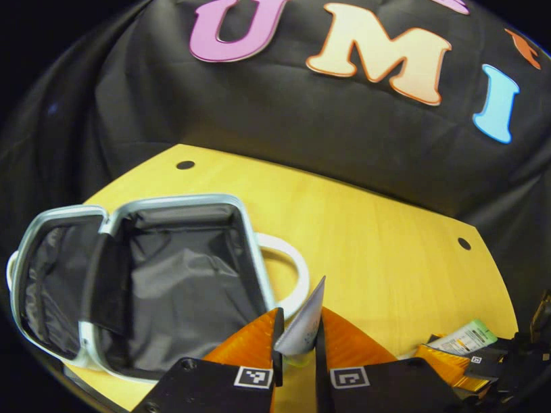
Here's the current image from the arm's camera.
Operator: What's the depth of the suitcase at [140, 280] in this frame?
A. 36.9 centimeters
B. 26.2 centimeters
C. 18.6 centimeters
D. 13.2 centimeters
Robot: B.
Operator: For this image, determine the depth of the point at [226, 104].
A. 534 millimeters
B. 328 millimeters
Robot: A.
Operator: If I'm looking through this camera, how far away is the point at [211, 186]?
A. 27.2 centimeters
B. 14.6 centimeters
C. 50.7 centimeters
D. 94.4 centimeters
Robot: C.
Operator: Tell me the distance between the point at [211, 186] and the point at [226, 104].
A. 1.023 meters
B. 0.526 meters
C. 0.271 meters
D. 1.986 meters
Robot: C.
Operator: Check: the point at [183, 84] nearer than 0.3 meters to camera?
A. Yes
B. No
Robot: B.
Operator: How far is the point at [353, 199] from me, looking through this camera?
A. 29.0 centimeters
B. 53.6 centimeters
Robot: B.
